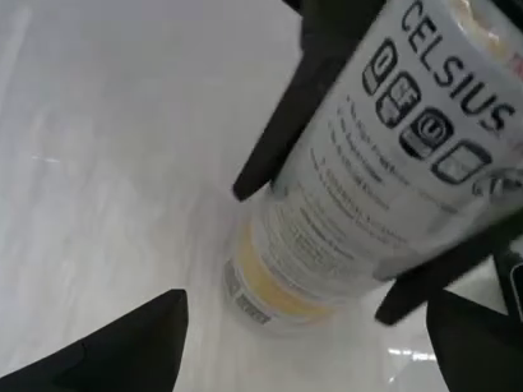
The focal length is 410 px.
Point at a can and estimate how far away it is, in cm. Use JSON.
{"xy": [458, 125], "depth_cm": 8.1}
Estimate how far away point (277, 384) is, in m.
0.186
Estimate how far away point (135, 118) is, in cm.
21.8
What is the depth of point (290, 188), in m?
0.127
